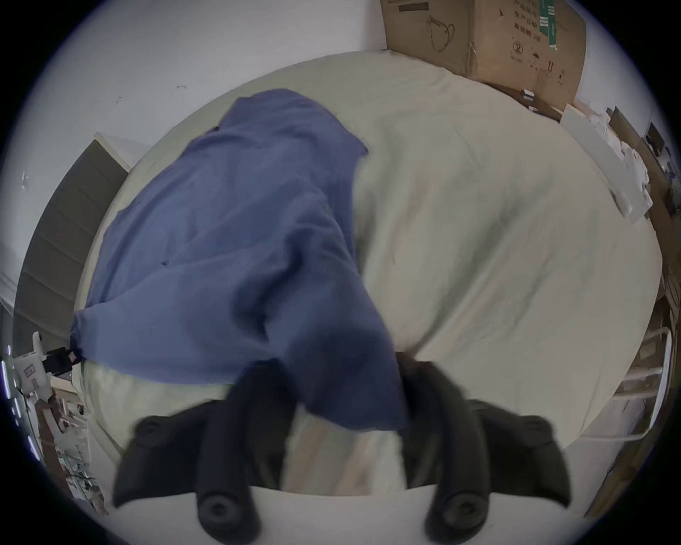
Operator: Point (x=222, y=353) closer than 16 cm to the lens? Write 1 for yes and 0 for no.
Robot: 1
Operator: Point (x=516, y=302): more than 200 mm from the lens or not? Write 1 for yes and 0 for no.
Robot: 0
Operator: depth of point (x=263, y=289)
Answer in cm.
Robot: 13.0 cm
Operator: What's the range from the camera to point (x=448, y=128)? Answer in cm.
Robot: 17.1 cm
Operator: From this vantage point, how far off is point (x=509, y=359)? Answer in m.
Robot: 0.089 m
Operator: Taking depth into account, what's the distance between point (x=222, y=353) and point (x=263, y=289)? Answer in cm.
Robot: 5.7 cm
